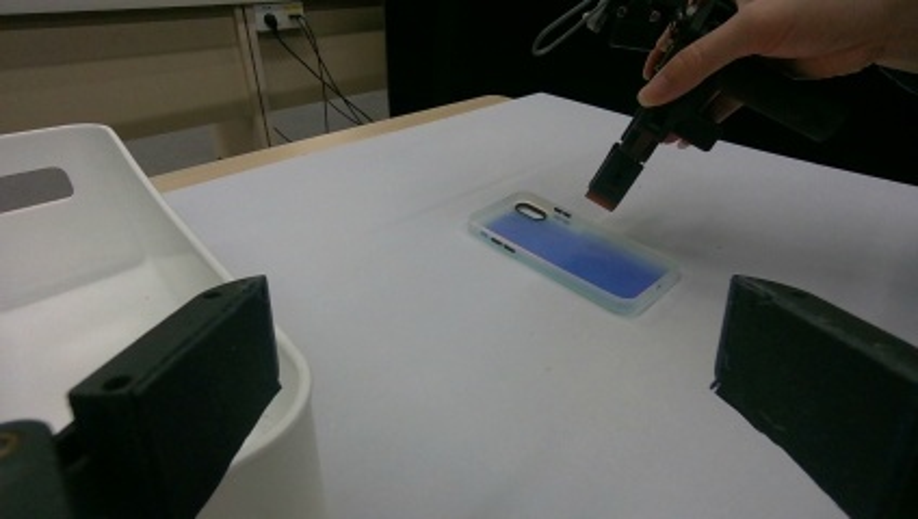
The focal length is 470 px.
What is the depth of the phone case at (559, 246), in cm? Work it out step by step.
Actual span ~ 15.9 cm
Edges: (483, 208), (660, 296)
Span in pixels = sqrt((660 - 483)**2 + (296 - 208)**2) = 198 px
Depth = focal length * actual span / span in pixels = 470 * 15.9 / 198 = 37.7 cm
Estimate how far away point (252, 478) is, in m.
0.105
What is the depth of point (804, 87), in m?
0.282
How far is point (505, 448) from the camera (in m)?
0.211
